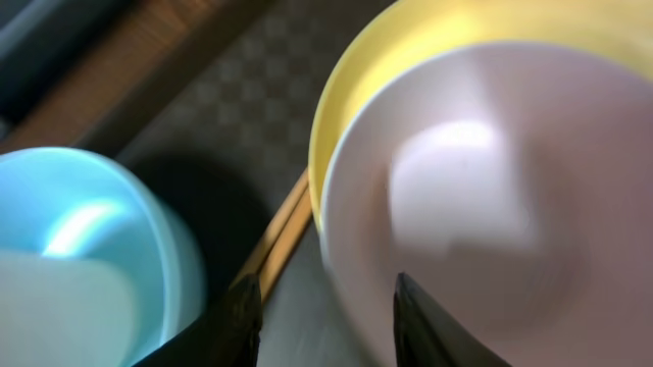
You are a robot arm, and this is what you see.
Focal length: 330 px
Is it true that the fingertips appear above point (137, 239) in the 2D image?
No.
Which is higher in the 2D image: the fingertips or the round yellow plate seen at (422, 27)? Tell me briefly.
The round yellow plate seen at (422, 27) is higher in the 2D image.
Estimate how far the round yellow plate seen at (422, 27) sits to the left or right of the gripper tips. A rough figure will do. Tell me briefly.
I'd say 2 in right.
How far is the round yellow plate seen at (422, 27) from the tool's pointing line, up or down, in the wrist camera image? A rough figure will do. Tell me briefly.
Go 3 in up.
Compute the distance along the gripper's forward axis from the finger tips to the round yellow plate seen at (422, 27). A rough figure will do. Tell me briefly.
4 in from the fingertips.
